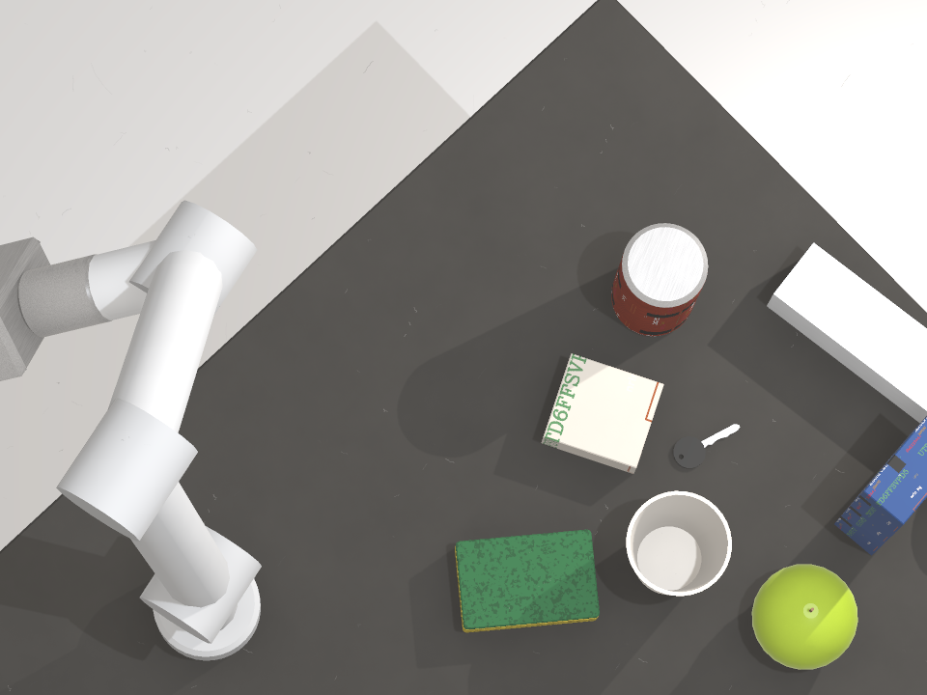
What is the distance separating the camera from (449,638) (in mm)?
2947

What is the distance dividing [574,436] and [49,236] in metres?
1.04

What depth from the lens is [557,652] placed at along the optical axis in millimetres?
2947

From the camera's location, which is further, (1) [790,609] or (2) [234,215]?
(2) [234,215]

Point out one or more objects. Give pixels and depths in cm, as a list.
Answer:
- box (603,413): 295.4 cm
- cup (679,543): 296.3 cm

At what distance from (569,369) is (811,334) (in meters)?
0.20

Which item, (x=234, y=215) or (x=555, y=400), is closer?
(x=555, y=400)

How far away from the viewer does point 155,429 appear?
2.39m

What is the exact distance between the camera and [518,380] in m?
2.99

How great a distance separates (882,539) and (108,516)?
2.459ft

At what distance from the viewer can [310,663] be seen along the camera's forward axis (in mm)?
2939

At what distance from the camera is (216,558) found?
2.69 meters

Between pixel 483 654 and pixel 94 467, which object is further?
pixel 483 654

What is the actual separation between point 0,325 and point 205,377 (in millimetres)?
360

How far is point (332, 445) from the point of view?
9.752 feet

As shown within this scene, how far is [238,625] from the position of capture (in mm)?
2908

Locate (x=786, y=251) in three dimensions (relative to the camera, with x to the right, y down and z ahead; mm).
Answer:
(258, -77, 3015)

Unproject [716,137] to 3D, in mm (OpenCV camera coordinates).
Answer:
(203, -168, 3031)
